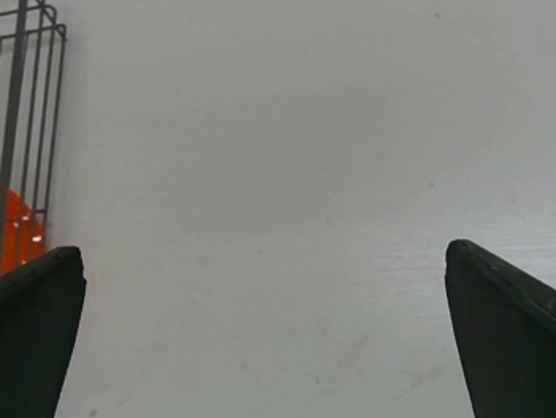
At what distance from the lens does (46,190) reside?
0.571 metres

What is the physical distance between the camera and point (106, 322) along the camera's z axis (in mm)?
522

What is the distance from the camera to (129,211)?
1.792 feet

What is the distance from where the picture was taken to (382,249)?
48.3cm

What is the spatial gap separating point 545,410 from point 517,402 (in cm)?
1.2

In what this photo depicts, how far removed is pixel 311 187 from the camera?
511mm

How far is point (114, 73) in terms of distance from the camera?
59.3 cm

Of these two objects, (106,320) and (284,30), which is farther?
(284,30)

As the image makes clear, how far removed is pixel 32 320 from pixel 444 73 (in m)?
0.452

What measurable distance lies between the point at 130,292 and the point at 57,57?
0.257 m

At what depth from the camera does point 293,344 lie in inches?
18.89

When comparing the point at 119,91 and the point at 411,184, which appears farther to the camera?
the point at 119,91

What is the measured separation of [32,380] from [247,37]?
1.599 feet

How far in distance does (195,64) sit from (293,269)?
216 millimetres

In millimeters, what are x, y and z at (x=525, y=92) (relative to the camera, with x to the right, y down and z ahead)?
(196, -93, 490)

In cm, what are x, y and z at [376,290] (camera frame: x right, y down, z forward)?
(7.4, 6.1, 47.6)

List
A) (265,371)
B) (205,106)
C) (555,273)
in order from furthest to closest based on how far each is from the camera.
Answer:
1. (205,106)
2. (265,371)
3. (555,273)

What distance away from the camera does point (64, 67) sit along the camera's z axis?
0.610m

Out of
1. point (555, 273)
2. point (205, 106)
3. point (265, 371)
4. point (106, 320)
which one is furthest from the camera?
point (205, 106)

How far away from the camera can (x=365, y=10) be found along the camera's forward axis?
546 millimetres

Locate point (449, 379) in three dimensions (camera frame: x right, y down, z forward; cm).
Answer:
(12.1, 12.0, 44.6)

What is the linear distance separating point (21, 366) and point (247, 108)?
448 millimetres

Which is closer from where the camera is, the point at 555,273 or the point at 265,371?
the point at 555,273
